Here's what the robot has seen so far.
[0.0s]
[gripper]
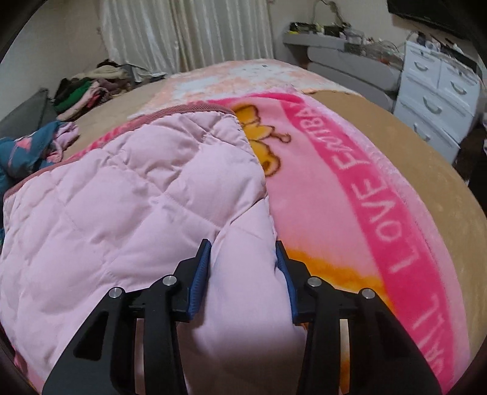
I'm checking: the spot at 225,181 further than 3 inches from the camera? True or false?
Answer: True
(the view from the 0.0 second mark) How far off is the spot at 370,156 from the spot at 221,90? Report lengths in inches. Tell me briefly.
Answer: About 19.5 inches apart.
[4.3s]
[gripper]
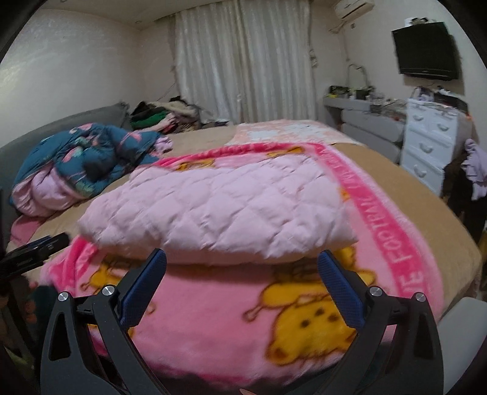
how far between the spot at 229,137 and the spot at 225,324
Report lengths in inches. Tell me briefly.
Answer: Looks like 50.4 inches.
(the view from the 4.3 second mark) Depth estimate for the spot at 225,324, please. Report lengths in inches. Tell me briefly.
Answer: Somewhere near 8.7 inches.
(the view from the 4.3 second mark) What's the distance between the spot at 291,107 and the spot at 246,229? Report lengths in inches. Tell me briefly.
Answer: My estimate is 115.9 inches.
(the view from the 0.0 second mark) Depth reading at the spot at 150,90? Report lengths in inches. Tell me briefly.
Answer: About 34.0 inches.
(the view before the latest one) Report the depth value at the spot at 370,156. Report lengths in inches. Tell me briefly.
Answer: Around 8.7 inches.
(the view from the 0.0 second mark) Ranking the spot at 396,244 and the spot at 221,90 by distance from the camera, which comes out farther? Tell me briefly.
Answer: The more distant is the spot at 221,90.
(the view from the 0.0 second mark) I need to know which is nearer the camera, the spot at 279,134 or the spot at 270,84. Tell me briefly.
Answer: The spot at 279,134 is closer to the camera.
